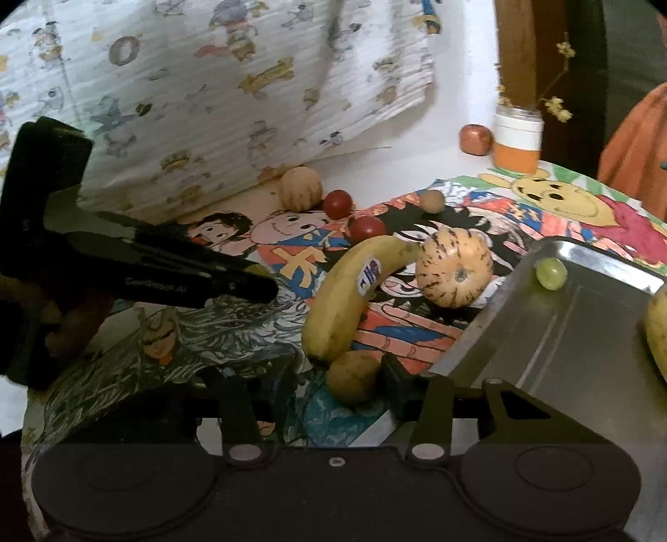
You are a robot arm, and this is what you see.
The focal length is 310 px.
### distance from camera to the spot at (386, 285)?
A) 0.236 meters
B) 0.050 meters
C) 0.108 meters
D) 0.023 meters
A

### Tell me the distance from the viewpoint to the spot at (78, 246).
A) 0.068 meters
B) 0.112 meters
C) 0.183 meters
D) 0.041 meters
B

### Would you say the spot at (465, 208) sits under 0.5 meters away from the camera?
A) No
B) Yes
B

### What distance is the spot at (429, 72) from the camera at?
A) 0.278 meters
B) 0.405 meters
B

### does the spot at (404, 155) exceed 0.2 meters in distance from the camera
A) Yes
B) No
A

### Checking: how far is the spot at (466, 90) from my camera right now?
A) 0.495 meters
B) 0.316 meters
A

